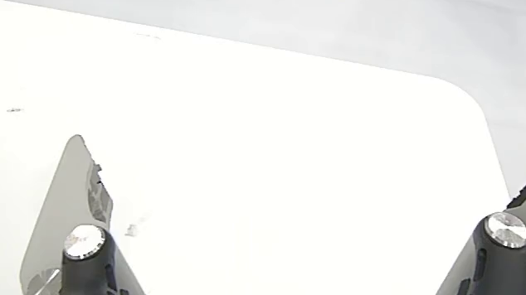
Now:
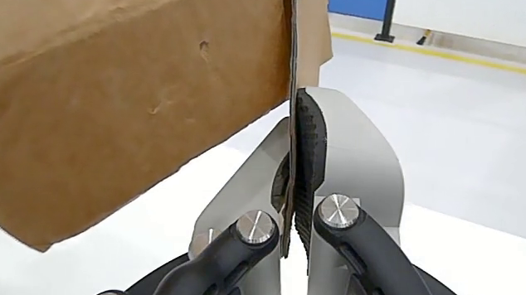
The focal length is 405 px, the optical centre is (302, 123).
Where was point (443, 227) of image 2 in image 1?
[244, 53]
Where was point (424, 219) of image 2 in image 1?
[225, 47]
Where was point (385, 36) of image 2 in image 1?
out of view
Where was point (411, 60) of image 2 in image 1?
out of view
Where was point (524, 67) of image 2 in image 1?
out of view
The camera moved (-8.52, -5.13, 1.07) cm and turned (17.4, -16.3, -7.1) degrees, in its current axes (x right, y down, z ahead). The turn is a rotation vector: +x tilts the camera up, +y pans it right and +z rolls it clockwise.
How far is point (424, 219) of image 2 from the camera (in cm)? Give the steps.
Same point in image 1: (225, 47)
Lens distortion: small
With the camera's turn undone = (225, 47) rotated by (-17.4, 16.3, 7.1) degrees = (344, 170)
Disparity in x = 344 - 424 = -80 px
Pixels from centre = 344 - 302 = 42 px
Depth = (focal length · move right - pixels from centre · move ahead) / disparity = (405 · (-8.52) - 42 · 1.07) / (-80) = (-3450.6 - 44.94) / (-80) = -3495.54 / (-80) = 43.7 cm
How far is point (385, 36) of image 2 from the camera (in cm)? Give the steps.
Same point in image 1: out of view, so can't triangulate
Estimated depth ≈ 283.8 cm
